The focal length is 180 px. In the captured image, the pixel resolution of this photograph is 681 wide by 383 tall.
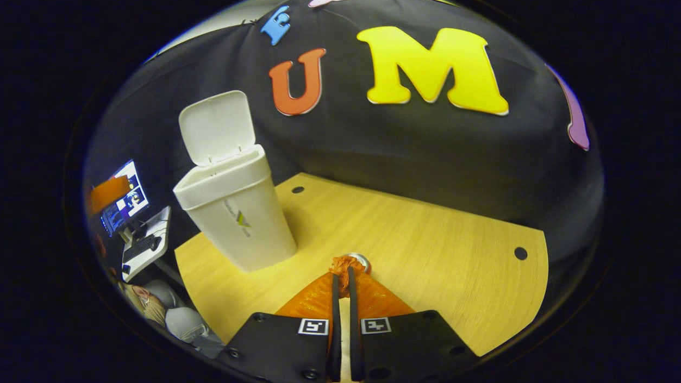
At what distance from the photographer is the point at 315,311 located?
0.071 meters

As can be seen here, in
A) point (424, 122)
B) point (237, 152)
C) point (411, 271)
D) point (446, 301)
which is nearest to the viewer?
point (446, 301)

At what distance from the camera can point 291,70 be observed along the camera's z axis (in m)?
0.494

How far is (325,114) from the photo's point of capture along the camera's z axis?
0.524 metres

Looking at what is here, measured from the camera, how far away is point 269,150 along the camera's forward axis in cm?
75.8

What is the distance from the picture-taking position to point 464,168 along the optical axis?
364 mm

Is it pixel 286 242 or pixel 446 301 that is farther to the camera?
pixel 286 242

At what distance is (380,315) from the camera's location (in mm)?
66

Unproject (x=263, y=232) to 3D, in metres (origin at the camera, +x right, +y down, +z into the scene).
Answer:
(-0.152, 0.091, 0.312)

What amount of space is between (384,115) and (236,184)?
398mm

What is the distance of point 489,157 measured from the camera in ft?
0.980

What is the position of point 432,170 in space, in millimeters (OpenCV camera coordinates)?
(254, -67, 430)

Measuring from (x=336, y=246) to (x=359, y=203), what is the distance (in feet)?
0.660

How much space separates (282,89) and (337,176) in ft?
1.569

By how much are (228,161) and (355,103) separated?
1.306 feet

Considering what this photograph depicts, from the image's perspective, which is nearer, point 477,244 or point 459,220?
point 477,244

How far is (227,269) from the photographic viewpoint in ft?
1.198

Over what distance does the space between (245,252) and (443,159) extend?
21.16 inches

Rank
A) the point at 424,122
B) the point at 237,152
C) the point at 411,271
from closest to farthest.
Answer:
the point at 411,271 → the point at 424,122 → the point at 237,152

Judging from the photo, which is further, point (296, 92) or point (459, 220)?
point (296, 92)

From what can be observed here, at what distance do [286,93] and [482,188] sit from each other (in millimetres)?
765

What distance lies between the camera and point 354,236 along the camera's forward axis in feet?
1.463

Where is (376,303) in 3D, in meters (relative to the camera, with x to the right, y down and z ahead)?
(0.021, 0.073, 0.079)
